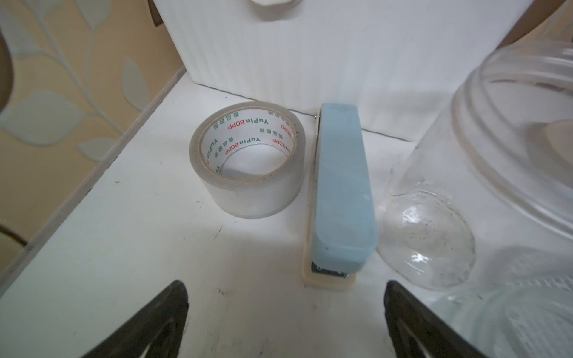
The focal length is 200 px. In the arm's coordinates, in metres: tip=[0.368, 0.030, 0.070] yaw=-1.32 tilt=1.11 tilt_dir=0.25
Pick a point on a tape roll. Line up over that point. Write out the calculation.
Tape roll: pixel (249, 123)
Where the gripper would land: (287, 307)
Gap right in the image ≈ -0.036 m
Gap up in the image ≈ 0.145 m
Image right, in the arm's axes = (cos(yaw), sin(yaw)) = (cos(-1.32), sin(-1.32)) = (0.248, -0.969)
Image up, in the arm's axes = (-sin(yaw), cos(yaw)) = (0.969, 0.248)
Move = gap right × image right + gap up × image up = -0.036 × (0.248, -0.969) + 0.145 × (0.969, 0.248) = (0.132, 0.071) m
New position = tip + move = (0.368, 0.030) + (0.132, 0.071) = (0.500, 0.101) m
Distance to move = √(0.132² + 0.071²) = 0.150 m
Lined up before the move (within 0.02 m)? 0.150 ≥ 0.02, so no
